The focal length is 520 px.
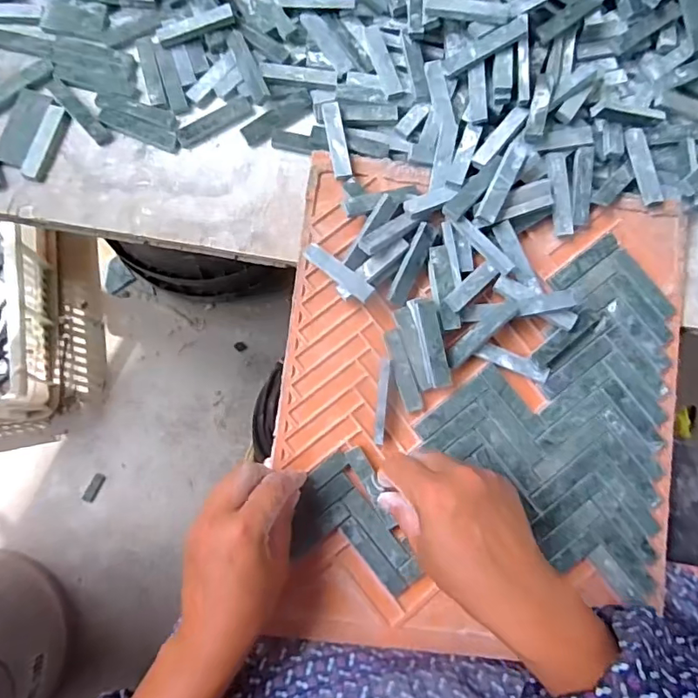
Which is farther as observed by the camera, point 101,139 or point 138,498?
point 138,498

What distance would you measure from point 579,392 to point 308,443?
207 mm

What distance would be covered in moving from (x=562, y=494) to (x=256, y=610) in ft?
0.755

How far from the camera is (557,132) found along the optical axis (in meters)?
0.401

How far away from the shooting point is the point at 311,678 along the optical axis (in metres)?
0.354

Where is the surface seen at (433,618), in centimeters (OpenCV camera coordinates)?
(6.2, 19.7, 38.0)

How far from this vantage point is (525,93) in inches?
15.50

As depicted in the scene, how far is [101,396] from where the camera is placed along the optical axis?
2.802 feet

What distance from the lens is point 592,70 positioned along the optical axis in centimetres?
41.1

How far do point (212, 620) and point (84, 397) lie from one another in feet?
2.132

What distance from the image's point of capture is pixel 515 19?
38.7 centimetres

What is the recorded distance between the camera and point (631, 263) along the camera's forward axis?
0.400 metres

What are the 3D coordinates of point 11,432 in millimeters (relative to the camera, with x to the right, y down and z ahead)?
(-536, 133, 821)

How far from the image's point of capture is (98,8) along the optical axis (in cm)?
42.4

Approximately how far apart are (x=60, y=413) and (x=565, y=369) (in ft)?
2.558

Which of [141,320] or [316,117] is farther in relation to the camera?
[141,320]

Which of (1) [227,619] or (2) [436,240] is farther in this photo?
(2) [436,240]

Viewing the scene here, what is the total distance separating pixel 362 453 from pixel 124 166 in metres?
0.291

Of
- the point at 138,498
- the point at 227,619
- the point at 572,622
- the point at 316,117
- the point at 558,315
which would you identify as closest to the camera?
the point at 572,622

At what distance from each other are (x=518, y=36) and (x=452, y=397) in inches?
10.68

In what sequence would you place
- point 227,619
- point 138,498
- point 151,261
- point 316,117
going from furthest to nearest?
1. point 138,498
2. point 151,261
3. point 316,117
4. point 227,619

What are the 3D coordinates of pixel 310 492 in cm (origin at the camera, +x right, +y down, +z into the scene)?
(-2.8, 10.5, 37.9)

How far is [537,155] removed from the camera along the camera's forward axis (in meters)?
0.386
